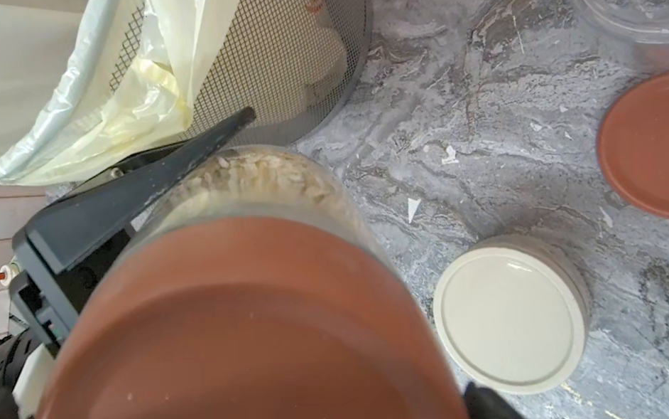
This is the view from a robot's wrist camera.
Relative to the camera, the spot at pixel <36, 18> sits at a depth of 13 inches.
From the camera's viewpoint, the closer of the spot at pixel <368, 177> and the spot at pixel <275, 333> is the spot at pixel <275, 333>.
With the spot at pixel <533, 390> set to zero depth, the spot at pixel <317, 96> sits at 3 inches.
The distance from the camera to the spot at pixel <500, 415> comes out to 4 inches.
The camera is separated from the spot at pixel <108, 85> by 8 inches.
The segment joining the spot at pixel <533, 390> and the spot at pixel <317, 96> has a length of 9 inches.
